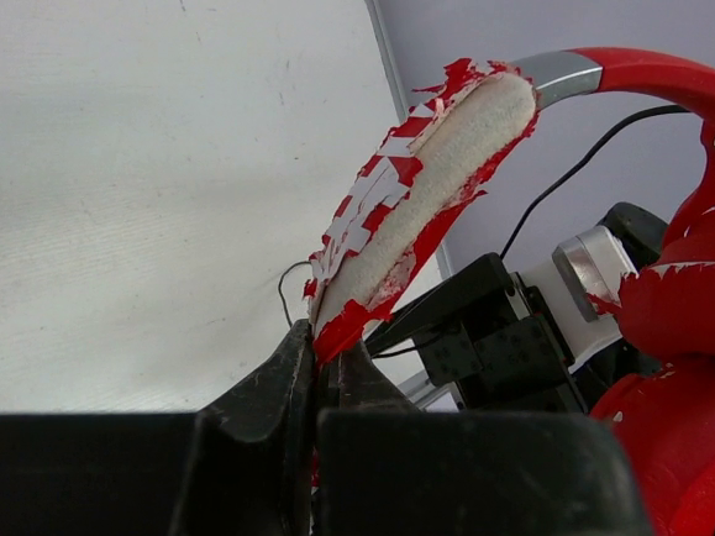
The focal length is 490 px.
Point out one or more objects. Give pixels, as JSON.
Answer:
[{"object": "thin black cable", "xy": [582, 163]}]

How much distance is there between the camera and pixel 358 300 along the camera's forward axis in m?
0.106

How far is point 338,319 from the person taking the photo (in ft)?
0.355

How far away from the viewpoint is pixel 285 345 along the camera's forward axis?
121mm

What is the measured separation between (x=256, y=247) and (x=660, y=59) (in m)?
0.432

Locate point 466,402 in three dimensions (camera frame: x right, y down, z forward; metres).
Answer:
(0.073, 0.090, 0.323)

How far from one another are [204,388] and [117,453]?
0.446m

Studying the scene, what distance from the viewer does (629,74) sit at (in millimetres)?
105

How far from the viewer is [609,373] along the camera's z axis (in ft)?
1.033

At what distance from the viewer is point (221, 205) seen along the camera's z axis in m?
0.483

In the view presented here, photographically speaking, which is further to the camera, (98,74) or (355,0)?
(355,0)

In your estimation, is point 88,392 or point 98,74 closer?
point 88,392

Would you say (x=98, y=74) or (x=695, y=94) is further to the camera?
(x=98, y=74)

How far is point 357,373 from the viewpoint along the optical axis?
10.0 centimetres

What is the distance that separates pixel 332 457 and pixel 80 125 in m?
0.458

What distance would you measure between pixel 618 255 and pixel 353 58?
48.7cm

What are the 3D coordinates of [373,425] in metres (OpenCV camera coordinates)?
(0.001, 0.011, 0.034)

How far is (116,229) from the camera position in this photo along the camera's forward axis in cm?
41.4
